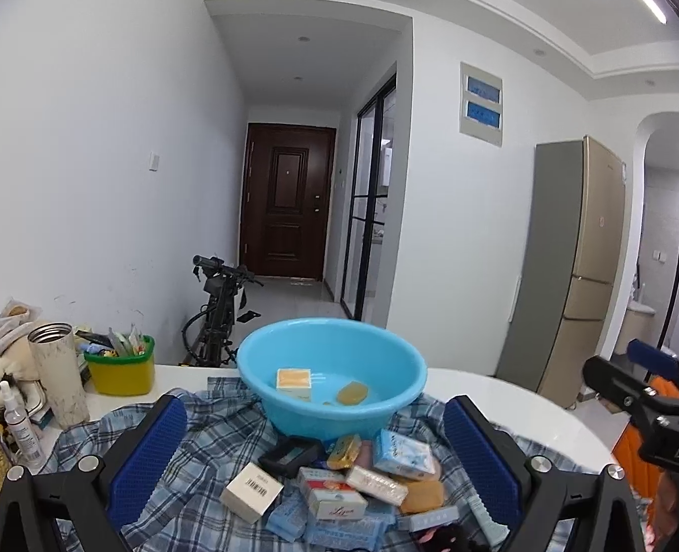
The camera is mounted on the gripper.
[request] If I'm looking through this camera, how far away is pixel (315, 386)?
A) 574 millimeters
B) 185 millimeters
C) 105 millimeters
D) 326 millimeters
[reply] A) 574 millimeters
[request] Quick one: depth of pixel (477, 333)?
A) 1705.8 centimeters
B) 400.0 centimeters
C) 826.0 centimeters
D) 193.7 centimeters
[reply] D) 193.7 centimeters
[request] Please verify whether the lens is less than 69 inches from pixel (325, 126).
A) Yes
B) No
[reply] B) No
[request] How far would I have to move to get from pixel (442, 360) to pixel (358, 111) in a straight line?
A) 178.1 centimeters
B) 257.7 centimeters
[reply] B) 257.7 centimeters
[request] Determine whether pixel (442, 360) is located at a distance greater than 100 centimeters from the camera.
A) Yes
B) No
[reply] A) Yes
